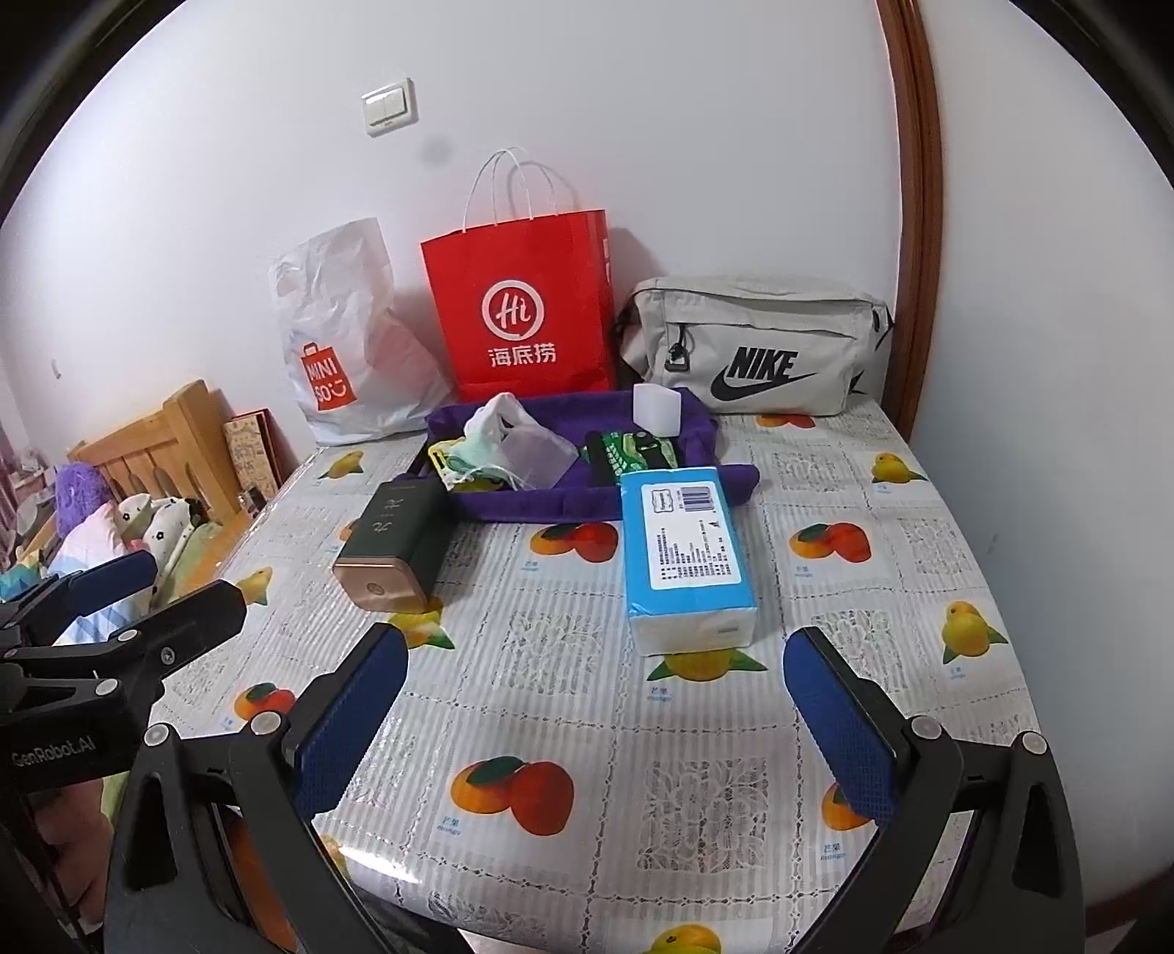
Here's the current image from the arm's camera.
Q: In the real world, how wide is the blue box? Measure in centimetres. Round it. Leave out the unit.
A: 9
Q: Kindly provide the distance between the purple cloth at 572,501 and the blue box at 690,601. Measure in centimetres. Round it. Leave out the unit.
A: 18
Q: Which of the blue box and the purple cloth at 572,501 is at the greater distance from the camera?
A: purple cloth
